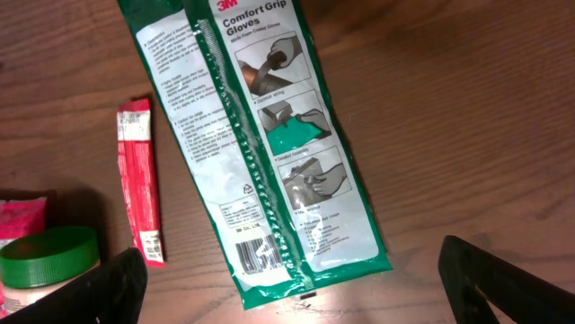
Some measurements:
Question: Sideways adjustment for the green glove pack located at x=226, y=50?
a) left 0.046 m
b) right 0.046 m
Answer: a) left 0.046 m

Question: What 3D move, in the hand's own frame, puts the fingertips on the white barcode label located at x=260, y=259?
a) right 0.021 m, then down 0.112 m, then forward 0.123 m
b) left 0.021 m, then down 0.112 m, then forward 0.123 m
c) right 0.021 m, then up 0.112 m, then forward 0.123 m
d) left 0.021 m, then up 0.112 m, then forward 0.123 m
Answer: b) left 0.021 m, then down 0.112 m, then forward 0.123 m

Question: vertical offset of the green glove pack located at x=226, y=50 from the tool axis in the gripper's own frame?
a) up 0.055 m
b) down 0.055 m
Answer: a) up 0.055 m

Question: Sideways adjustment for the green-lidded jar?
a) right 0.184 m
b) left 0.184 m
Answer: b) left 0.184 m

